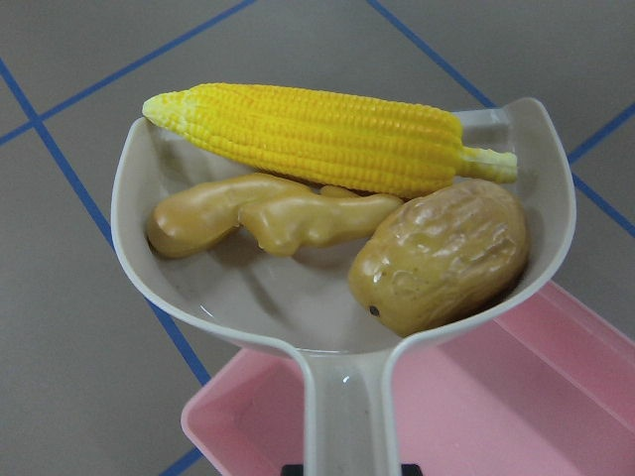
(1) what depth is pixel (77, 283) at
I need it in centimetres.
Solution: 43.2 centimetres.
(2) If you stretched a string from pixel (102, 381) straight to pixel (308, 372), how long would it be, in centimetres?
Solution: 33.3 centimetres.
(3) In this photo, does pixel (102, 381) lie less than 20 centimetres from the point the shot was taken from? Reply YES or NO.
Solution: NO.
